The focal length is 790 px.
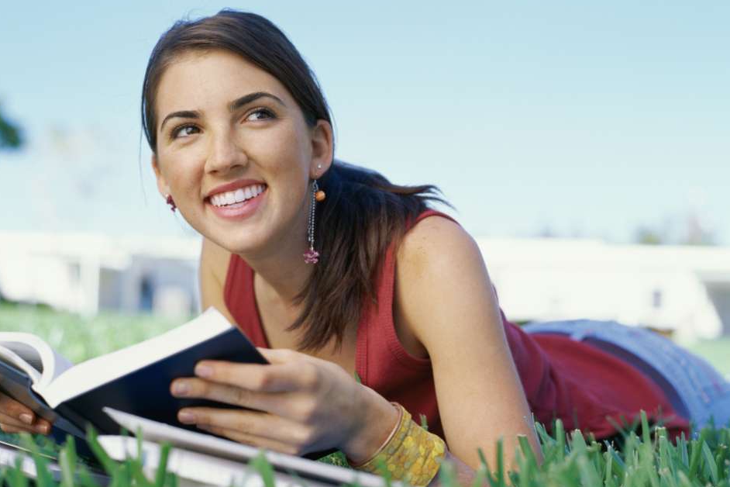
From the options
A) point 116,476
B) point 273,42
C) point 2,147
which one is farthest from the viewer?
point 2,147

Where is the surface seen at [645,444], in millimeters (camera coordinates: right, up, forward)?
(534, -383, 1505)

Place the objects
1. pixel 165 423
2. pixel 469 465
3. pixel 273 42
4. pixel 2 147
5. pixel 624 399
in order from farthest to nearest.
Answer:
pixel 2 147 > pixel 624 399 > pixel 273 42 > pixel 469 465 > pixel 165 423

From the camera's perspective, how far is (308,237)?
244cm

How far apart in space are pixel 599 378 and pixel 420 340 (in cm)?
141

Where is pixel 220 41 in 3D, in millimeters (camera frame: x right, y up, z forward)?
(-390, 545, 2143)

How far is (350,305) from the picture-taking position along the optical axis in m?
2.39

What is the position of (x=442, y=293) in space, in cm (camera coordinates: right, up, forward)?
(20, -13, 204)

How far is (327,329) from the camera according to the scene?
2450mm

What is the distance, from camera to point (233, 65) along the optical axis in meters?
2.11

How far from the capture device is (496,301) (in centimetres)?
212

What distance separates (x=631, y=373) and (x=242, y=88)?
2.17 metres

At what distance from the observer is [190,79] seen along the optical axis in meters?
2.11

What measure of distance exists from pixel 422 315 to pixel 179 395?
0.96 m

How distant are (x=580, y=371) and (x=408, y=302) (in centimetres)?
146

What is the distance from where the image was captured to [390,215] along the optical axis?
2.34 m

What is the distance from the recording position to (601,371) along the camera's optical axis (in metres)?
3.41

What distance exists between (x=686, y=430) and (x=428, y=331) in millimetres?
1386

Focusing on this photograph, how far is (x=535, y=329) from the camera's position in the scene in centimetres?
411

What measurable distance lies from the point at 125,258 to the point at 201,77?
35700mm

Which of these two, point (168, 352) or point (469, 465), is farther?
point (469, 465)

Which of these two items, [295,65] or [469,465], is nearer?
[469,465]
